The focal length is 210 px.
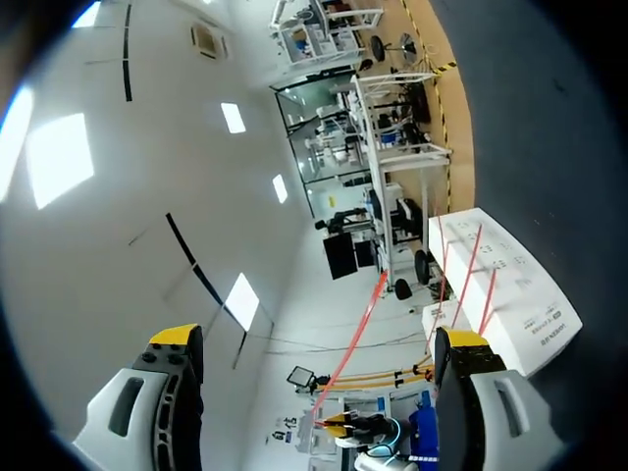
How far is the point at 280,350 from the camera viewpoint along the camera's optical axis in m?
2.721

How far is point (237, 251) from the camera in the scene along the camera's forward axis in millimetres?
2689

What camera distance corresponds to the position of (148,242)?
51.25 inches

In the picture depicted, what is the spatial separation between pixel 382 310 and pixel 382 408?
61.97 inches

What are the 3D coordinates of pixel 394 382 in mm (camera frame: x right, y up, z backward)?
(673, -1265, -1437)

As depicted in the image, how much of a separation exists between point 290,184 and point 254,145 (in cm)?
190.1

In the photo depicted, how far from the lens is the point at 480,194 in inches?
10.75

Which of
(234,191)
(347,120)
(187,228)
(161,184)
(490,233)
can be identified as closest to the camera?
(490,233)

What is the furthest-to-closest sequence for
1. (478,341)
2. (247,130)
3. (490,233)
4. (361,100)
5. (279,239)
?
(279,239)
(247,130)
(361,100)
(490,233)
(478,341)

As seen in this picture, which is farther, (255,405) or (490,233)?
(255,405)

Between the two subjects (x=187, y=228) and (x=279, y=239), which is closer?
(x=187, y=228)

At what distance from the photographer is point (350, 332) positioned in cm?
270.9

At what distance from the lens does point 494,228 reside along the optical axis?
8.94 inches

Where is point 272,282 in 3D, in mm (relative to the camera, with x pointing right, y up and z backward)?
(-824, -732, -3508)

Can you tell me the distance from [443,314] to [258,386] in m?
2.834

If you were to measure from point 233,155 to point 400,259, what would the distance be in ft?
11.200

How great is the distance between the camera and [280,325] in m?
3.181

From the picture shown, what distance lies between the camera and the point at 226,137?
2.647 metres

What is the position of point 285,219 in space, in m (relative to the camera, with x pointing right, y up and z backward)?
(-0.773, 0.470, -4.604)

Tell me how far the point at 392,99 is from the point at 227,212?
2974 millimetres

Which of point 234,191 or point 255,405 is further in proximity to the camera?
point 234,191

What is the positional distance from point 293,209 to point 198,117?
352.5 centimetres

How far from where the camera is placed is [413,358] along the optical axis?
2026mm
